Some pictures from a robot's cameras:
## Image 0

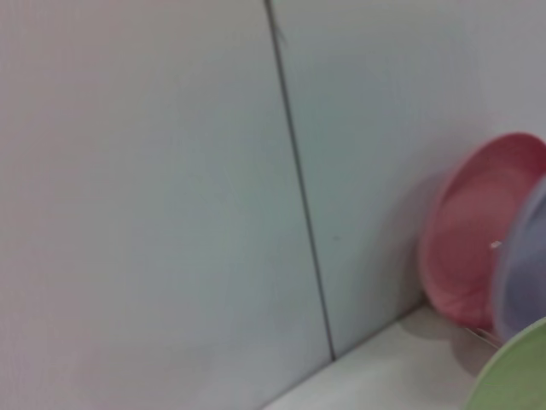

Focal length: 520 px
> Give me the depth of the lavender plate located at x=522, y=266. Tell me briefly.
I'd say 44.0 cm.
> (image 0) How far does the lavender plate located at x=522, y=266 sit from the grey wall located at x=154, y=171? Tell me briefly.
About 31.2 cm.
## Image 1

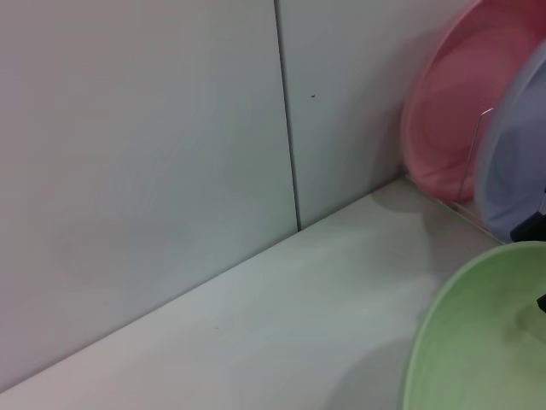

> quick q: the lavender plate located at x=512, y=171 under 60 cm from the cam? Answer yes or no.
yes
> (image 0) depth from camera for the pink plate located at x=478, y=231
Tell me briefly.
Maybe 53.2 cm.
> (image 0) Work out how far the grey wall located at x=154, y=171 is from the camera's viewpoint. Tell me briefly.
Around 36.3 cm.
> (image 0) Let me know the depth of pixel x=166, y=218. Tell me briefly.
About 38.2 cm.
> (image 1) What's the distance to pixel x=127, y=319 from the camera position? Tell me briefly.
Depth: 46.0 cm.
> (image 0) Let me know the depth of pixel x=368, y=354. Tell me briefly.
54.9 cm or so.
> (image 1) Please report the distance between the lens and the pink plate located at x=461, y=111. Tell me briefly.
48.8 cm.
